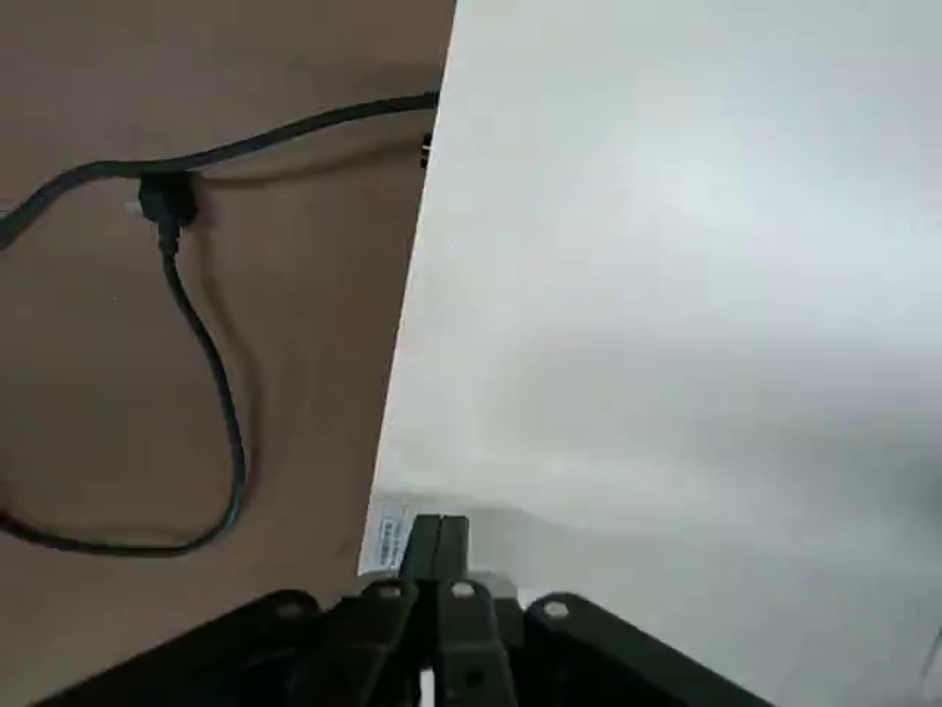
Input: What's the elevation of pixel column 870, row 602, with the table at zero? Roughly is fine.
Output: Approx. 0 millimetres
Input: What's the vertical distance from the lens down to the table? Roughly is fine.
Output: Approx. 155 millimetres
